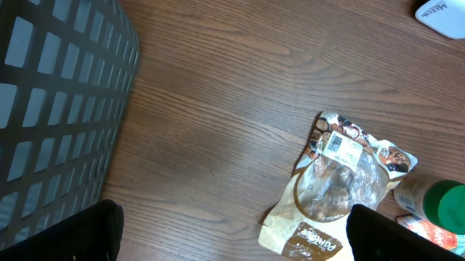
[INFO] the black basket near column 70, row 40 offset from gripper (L/R) (millimetres; count right as positive): -122
[INFO] the white label near column 343, row 149 offset from gripper (L/R) (millimetres; positive means right): 161
[INFO] the black basket near column 70, row 40 offset from the fingertips along pointing direction (millimetres): 115
